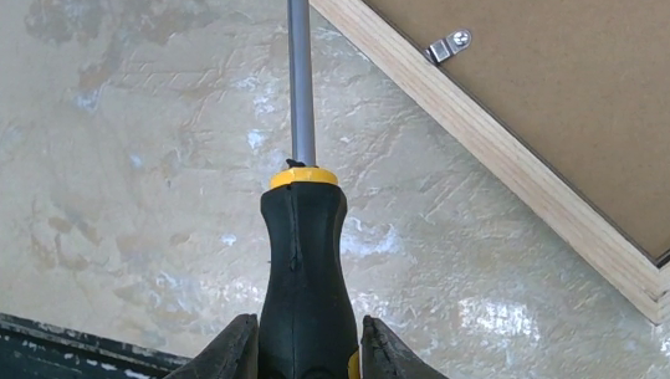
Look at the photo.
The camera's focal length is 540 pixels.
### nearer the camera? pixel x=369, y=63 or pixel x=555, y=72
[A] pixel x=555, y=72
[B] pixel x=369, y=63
A

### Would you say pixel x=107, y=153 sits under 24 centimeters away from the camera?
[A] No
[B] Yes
A

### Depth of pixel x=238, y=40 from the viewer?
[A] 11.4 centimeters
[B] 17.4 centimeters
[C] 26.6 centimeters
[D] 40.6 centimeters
C

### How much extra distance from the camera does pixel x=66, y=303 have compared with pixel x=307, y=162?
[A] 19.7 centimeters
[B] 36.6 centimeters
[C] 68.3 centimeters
A

